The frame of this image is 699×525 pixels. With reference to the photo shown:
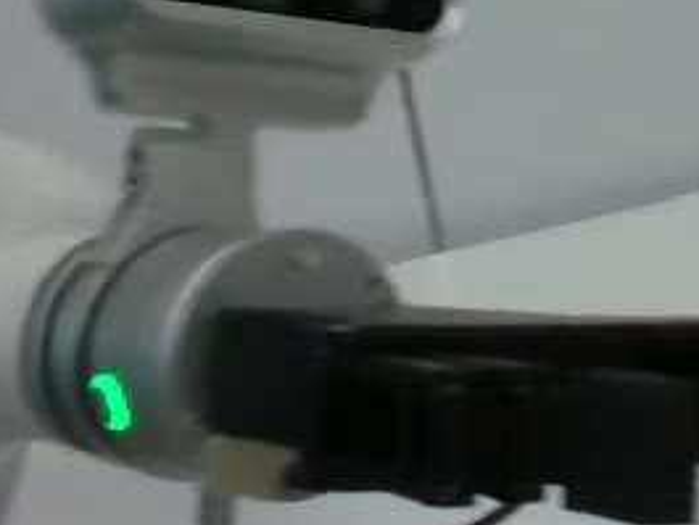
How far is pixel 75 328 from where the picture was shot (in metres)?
0.383

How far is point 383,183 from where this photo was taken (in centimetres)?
82.5

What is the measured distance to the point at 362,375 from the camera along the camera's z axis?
1.024 ft

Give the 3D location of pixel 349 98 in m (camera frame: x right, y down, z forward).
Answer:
(0.000, -0.041, 0.400)

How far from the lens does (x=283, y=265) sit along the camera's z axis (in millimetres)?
374

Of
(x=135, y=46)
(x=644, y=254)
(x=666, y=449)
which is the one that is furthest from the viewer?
(x=644, y=254)

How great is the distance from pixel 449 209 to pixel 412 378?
20.96 inches

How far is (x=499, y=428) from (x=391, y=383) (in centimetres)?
2.3

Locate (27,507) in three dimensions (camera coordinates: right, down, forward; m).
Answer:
(-0.125, 0.095, 0.654)

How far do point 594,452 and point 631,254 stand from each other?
0.474 m

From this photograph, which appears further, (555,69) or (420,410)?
(555,69)

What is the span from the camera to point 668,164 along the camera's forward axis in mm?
823

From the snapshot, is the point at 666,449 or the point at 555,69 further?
the point at 555,69

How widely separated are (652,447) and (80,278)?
0.161 m

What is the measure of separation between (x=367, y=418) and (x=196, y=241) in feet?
0.291

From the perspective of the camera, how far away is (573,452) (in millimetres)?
294

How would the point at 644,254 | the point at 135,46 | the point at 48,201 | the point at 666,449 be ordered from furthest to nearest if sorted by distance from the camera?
1. the point at 644,254
2. the point at 48,201
3. the point at 135,46
4. the point at 666,449

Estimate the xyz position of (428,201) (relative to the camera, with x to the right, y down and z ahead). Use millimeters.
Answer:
(41, -31, 828)

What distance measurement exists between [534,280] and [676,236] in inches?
2.94

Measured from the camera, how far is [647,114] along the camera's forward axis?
814 millimetres

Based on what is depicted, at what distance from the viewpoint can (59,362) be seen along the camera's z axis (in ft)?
1.265

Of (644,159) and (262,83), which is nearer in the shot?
(262,83)

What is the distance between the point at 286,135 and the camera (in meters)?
0.815
